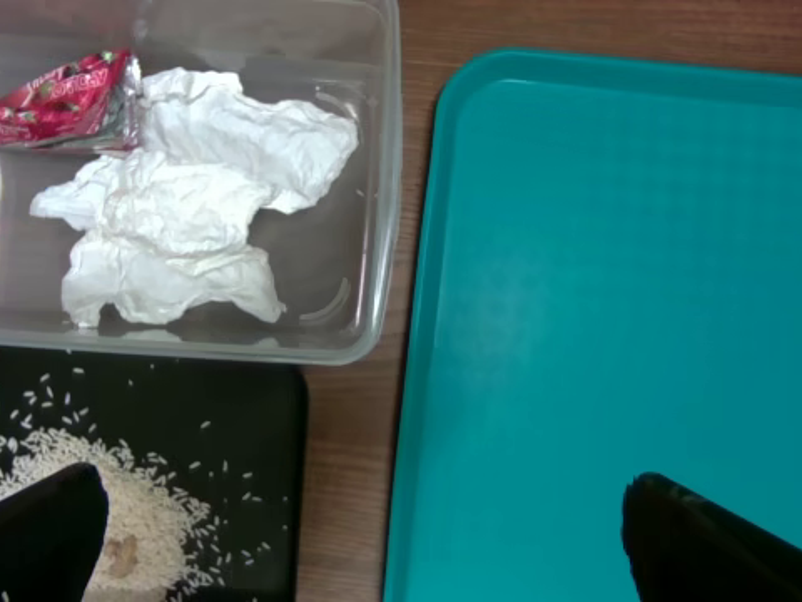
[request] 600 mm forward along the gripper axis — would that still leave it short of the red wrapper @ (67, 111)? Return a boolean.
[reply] false
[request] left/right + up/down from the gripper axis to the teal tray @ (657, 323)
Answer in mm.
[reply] right 187 mm and down 93 mm
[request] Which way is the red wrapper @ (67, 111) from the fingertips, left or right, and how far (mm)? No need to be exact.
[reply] left 177 mm
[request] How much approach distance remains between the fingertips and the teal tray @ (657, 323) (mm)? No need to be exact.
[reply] 237 mm
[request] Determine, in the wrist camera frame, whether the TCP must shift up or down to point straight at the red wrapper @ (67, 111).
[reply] up
